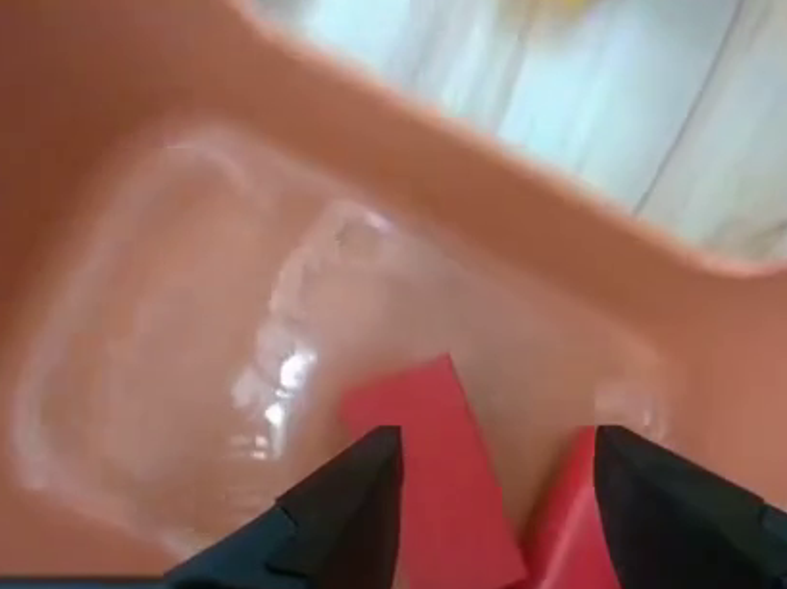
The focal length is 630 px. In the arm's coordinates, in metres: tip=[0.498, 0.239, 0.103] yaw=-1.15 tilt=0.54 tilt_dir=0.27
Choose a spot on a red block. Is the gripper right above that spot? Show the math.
Red block: at (460, 555)
Spot straight below the gripper: (471, 457)
Error right in the image ≈ -0.002 m
Error up in the image ≈ -0.024 m
Image right, in the arm's axes = (cos(yaw), sin(yaw)) = (cos(-1.15), sin(-1.15)) = (0.408, -0.913)
Image up, in the arm's axes = (-sin(yaw), cos(yaw)) = (0.913, 0.408)
Move = error right × image right + error up × image up = -0.002 × (0.408, -0.913) + (-0.024) × (0.913, 0.408) = (-0.023, -0.008) m
Target = tip + move = (0.498, 0.239) + (-0.023, -0.008) = (0.475, 0.231) m
Distance to move = √((-0.023)² + (-0.008)²) = 0.024 m
Lined up (within 0.02 m)? 0.024 ≥ 0.02, so no
